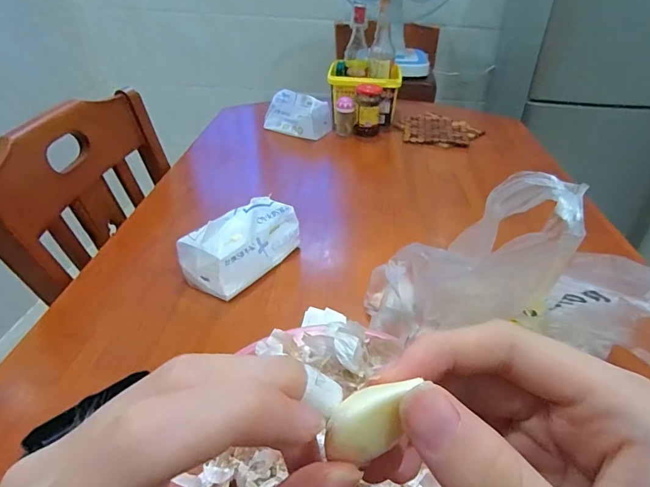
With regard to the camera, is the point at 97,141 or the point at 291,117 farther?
the point at 291,117

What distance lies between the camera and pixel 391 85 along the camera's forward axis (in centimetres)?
103.2

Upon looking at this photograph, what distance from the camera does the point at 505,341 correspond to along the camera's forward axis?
0.342 feet

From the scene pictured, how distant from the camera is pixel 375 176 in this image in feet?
2.857

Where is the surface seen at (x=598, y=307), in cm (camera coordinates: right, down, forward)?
(26.2, 6.2, 36.1)

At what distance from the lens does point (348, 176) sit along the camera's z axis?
85.9cm

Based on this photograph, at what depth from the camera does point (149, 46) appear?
6.196 ft

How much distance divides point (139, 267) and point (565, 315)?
0.559 metres

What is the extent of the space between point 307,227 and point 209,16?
5.103ft

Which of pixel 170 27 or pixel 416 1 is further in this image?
pixel 170 27

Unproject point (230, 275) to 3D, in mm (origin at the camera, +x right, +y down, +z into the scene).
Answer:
(-121, 43, 538)

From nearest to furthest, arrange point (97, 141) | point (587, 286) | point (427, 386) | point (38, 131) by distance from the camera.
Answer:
point (427, 386) < point (587, 286) < point (38, 131) < point (97, 141)

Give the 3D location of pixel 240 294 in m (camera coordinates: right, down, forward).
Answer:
(-0.113, 0.072, 0.561)

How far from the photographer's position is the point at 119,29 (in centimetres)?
184.9

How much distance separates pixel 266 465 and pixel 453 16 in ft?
6.113

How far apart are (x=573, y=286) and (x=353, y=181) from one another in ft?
1.719

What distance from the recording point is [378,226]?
0.710 m

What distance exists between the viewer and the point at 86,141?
0.735m

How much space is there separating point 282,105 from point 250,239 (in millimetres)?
603

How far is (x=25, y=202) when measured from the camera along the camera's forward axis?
58.8 centimetres

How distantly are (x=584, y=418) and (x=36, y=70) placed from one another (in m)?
2.110

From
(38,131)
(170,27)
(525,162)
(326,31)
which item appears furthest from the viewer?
(170,27)

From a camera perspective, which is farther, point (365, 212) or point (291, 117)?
point (291, 117)
